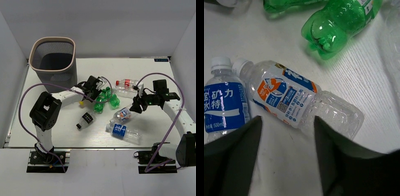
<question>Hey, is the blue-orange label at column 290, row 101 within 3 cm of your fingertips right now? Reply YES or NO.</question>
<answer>NO.</answer>
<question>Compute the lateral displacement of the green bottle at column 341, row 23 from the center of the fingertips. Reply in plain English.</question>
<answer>Probably 6.4 cm to the right.</answer>
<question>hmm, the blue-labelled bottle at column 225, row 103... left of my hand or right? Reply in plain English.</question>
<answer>Left for the blue-labelled bottle at column 225, row 103.</answer>
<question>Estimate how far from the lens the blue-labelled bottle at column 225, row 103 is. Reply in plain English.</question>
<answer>23.1 cm or so.</answer>
